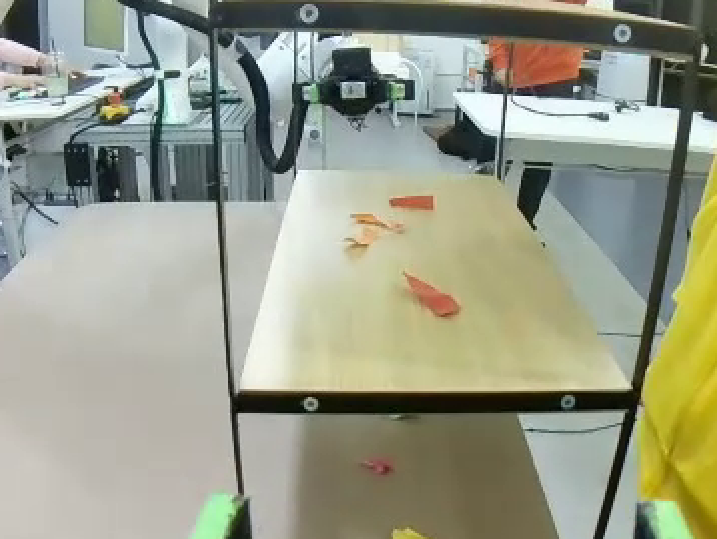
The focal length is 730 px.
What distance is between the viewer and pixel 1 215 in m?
2.494

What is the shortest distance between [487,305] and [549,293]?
48 millimetres

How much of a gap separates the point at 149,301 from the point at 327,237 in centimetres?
35.3

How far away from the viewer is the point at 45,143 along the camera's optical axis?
2509 millimetres

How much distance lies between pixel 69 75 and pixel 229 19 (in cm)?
285.7

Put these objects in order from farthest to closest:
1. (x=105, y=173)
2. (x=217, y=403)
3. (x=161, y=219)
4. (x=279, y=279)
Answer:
(x=105, y=173)
(x=161, y=219)
(x=217, y=403)
(x=279, y=279)

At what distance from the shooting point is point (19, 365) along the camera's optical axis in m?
0.668

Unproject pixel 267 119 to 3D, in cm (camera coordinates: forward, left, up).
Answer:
(104.7, 13.6, 22.2)

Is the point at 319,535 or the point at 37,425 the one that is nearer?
the point at 319,535

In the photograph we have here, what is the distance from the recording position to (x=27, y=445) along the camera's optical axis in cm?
54.7

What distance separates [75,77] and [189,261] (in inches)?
90.53

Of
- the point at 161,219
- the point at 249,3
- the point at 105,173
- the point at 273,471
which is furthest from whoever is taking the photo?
the point at 105,173

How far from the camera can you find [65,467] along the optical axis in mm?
525

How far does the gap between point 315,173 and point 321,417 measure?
0.236m

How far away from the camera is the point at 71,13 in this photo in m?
3.731

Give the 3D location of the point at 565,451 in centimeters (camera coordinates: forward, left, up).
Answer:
(184.0, -55.3, -48.8)

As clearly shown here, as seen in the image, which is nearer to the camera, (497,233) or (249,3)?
(249,3)

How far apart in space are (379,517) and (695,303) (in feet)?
1.184

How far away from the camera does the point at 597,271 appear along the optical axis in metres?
3.007

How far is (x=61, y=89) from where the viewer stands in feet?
8.514

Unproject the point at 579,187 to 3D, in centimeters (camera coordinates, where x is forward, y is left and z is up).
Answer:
(325.3, -102.9, 38.9)

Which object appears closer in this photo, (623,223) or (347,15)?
(347,15)

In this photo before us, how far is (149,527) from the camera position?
1.539 feet
